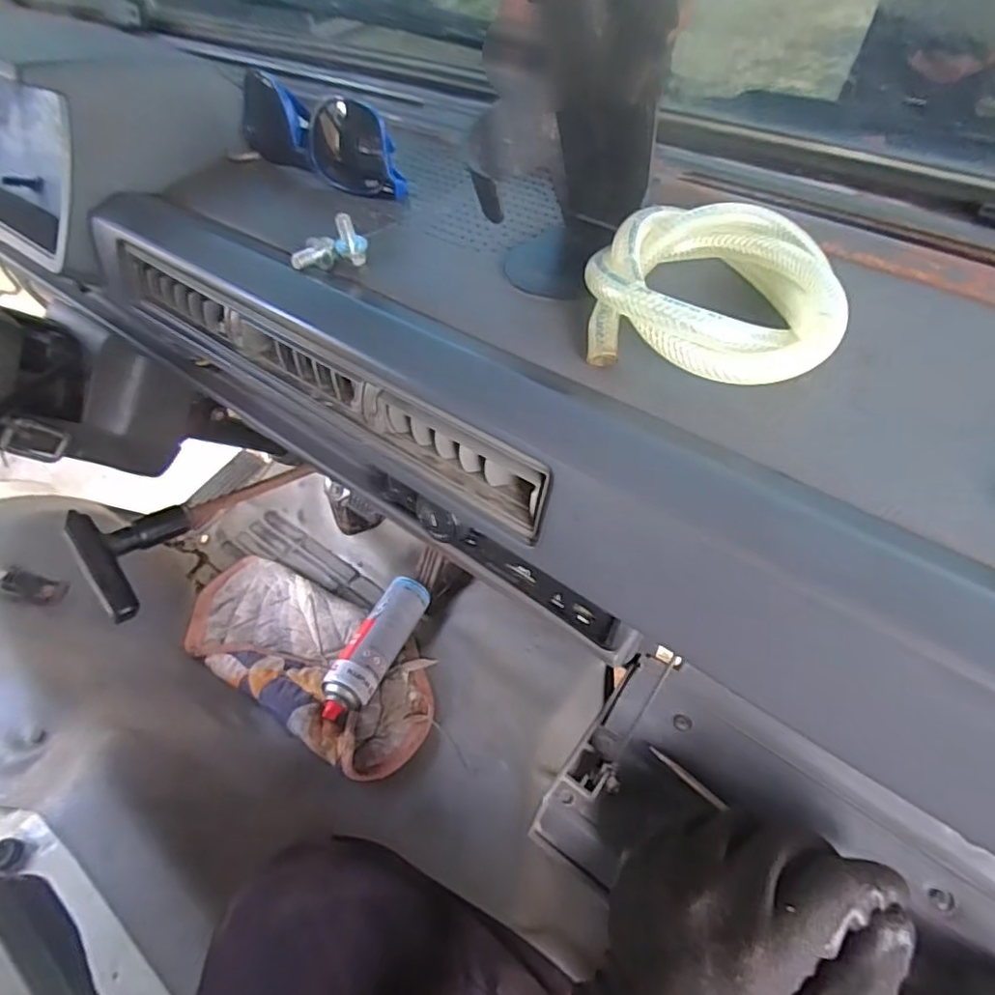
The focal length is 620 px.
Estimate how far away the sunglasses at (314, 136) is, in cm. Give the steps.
Opposite edges: (242, 131), (405, 180)
Real span ≈ 11.1 cm
Span in pixels = √((405 − 242)² + (180 − 131)²) = 170 px
Distance from the camera = focal length × real span / span in pixels = 620 × 11.1 / 170 = 40.5 cm
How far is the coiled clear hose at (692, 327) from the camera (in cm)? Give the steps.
Opposite edges: (589, 293), (847, 295)
Real span ≈ 11.1 cm
Span in pixels = √((847 − 589)² + (295 − 293)²) = 258 px
Distance from the camera = focal length × real span / span in pixels = 620 × 11.1 / 258 = 26.7 cm
